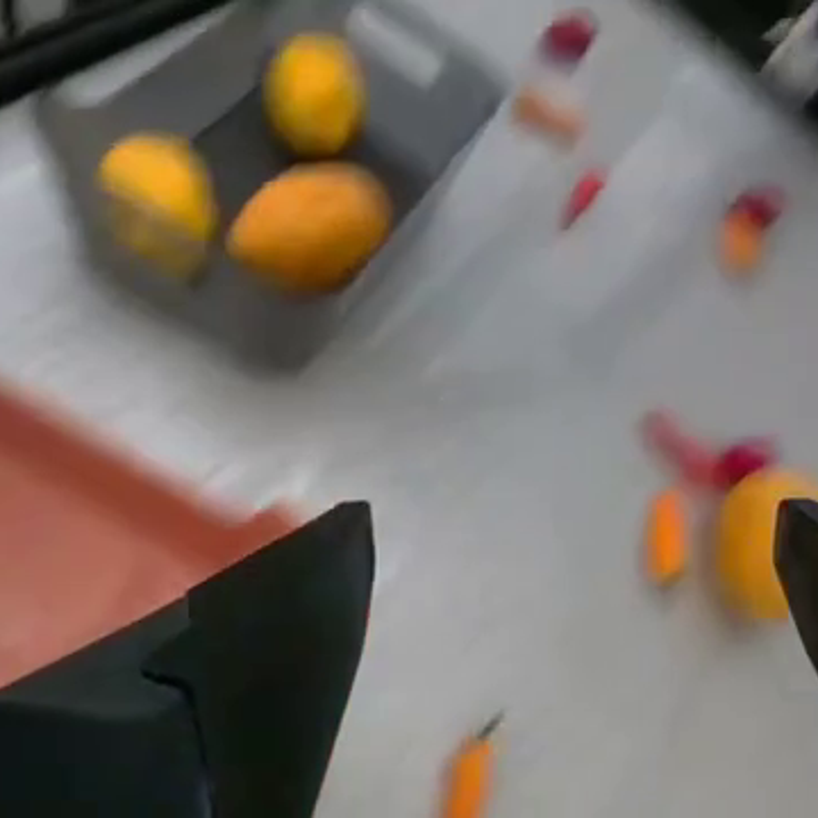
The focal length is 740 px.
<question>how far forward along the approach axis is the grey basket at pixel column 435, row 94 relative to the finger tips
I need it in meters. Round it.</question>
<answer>0.35 m</answer>
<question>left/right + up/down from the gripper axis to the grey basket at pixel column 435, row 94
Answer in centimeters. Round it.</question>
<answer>left 5 cm; up 8 cm</answer>
